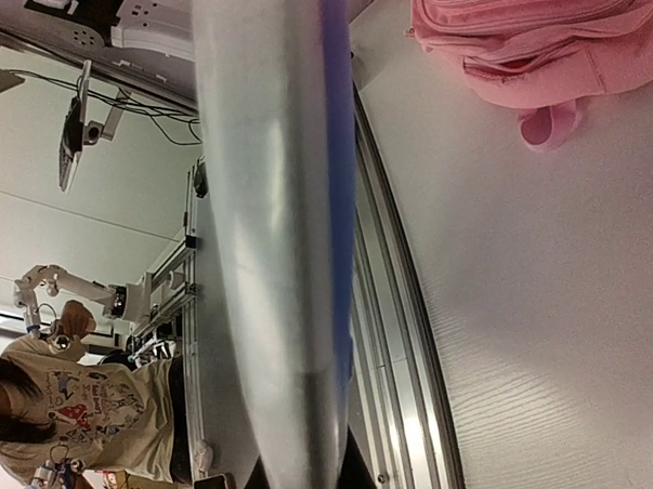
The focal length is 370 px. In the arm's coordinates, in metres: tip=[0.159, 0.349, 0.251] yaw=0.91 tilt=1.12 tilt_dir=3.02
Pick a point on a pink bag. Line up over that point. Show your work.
Pink bag: at (520, 25)
Where the gripper would land: (544, 376)
Offset right in the picture ≈ 0.080 m, ignoring height (the point only appears left of the landing spot because of the viewpoint)
Offset up in the picture ≈ 0.284 m
Picture right, in the arm's axes = (cos(yaw), sin(yaw)) = (cos(0.91), sin(0.91)) = (0.614, 0.790)
Picture up, in the arm's axes = (-sin(yaw), cos(yaw)) = (-0.790, 0.614)
Move = offset right · picture right + offset up · picture up = 0.080 · (0.614, 0.790) + 0.284 · (-0.790, 0.614) = (-0.175, 0.238) m
New position = tip + move = (0.159, 0.349) + (-0.175, 0.238) = (-0.016, 0.587) m
Length of the move = √((-0.175)² + 0.238²) = 0.295 m
Already lined up (within 0.02 m)? 0.295 ≥ 0.02, so no
